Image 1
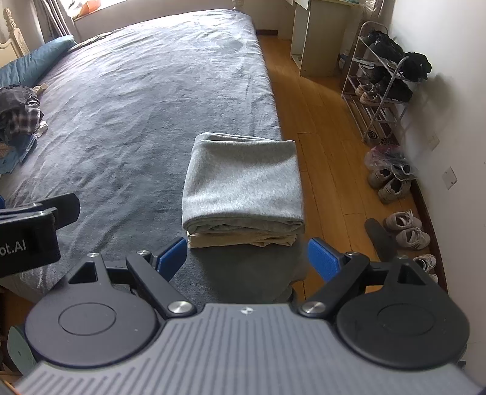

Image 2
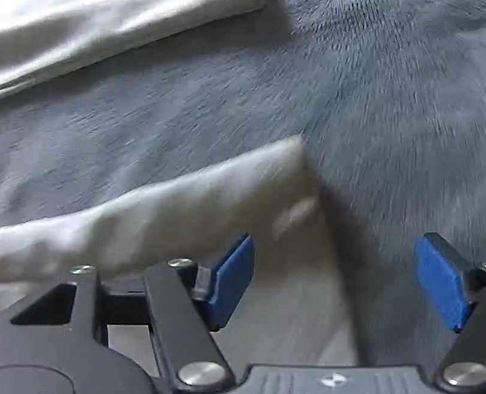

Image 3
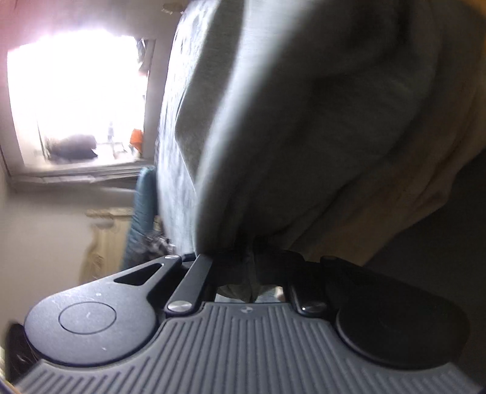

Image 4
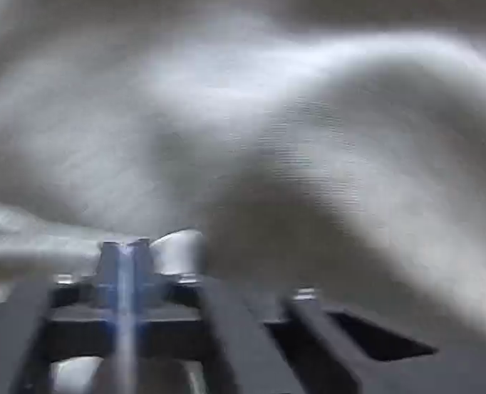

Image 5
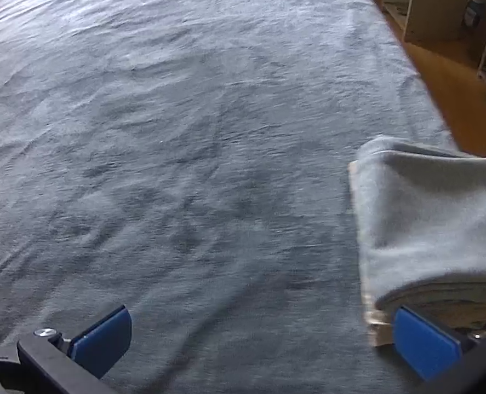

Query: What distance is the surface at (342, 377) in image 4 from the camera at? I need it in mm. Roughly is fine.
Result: 76
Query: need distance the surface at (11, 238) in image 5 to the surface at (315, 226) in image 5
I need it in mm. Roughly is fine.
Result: 464
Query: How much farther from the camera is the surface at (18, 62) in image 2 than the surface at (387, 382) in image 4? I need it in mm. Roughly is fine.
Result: 216
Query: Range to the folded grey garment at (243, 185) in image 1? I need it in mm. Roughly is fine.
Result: 420
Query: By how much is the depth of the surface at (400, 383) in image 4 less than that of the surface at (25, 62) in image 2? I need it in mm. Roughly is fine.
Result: 213
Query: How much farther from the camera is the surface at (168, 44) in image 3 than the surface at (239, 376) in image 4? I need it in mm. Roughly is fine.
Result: 1579
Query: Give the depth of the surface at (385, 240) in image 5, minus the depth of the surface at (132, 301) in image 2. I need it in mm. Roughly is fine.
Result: 336
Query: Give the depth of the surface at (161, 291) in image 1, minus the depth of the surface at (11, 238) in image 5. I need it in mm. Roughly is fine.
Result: -501
